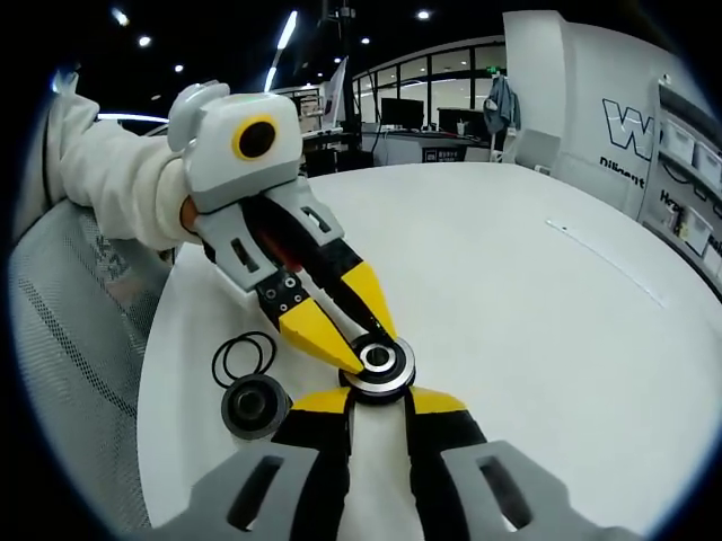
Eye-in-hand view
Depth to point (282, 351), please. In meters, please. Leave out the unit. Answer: 0.150
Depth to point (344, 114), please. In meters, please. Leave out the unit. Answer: 0.640
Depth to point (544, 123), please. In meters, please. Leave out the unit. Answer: 1.423
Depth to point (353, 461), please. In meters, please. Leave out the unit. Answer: 0.092
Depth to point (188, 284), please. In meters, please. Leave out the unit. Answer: 0.215
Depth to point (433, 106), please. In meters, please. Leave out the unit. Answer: 3.332
